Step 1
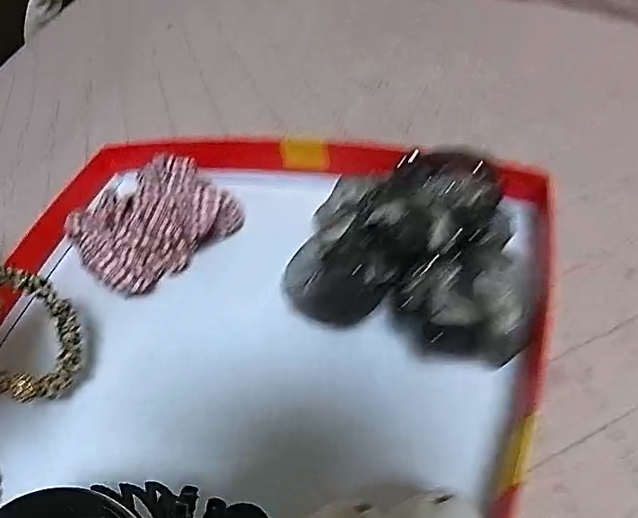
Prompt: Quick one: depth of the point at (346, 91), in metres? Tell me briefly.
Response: Approximately 0.38 m.

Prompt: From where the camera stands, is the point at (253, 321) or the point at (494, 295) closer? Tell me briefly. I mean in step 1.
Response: The closer one is the point at (494, 295).

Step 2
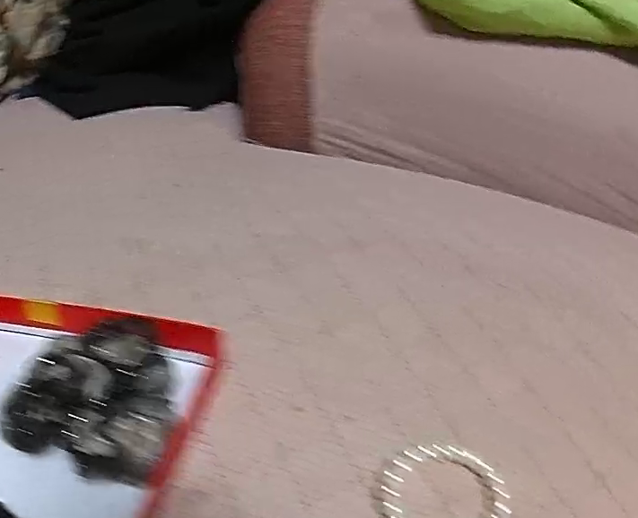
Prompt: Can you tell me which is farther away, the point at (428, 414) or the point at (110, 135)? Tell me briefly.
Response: The more distant is the point at (110, 135).

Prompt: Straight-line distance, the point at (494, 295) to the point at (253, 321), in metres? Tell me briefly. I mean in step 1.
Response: Somewhere around 0.10 m.

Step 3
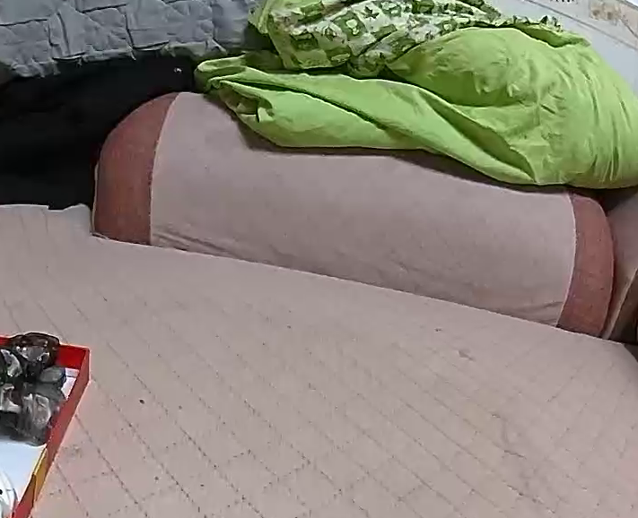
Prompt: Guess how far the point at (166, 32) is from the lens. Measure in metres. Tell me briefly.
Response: It's about 0.83 m away.

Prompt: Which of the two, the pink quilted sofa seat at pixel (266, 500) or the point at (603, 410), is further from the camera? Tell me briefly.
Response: I think the point at (603, 410).

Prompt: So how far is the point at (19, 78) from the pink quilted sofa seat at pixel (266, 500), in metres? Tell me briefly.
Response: approx 0.80 m

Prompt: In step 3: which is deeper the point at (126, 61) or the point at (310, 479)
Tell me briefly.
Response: The farther one is the point at (126, 61).

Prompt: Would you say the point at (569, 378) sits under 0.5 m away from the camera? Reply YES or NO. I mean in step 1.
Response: YES.

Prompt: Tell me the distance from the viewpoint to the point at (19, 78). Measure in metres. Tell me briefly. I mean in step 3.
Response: 0.80 m from the camera.

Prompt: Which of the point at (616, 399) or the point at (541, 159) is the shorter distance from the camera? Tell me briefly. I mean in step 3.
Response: That would be the point at (616, 399).

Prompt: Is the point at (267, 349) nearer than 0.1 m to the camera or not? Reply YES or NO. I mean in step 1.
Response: NO.

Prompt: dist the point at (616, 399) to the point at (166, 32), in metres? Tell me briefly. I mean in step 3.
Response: Just about 0.83 m.

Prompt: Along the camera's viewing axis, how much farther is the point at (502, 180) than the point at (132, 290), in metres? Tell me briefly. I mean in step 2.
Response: My estimate is 0.20 m.

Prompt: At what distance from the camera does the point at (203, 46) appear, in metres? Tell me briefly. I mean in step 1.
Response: It's 0.48 m away.

